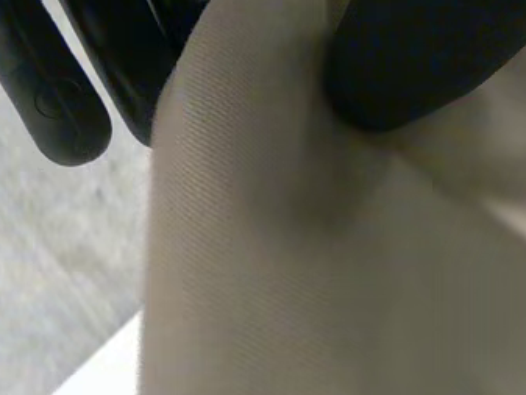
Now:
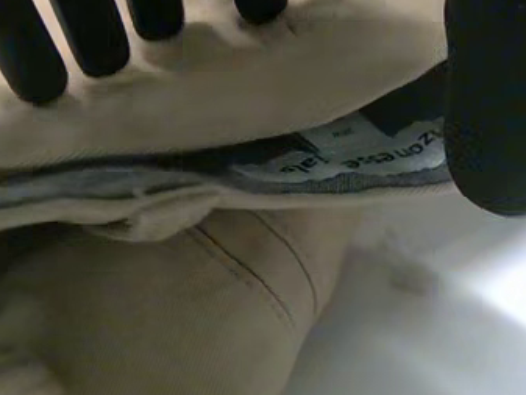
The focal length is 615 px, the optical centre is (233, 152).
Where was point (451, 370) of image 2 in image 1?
out of view
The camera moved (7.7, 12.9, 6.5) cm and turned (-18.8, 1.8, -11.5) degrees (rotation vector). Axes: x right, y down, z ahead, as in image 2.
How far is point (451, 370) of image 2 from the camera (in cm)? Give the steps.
Match in image 1: out of view, so can't triangulate
Depth ≈ 26.9 cm
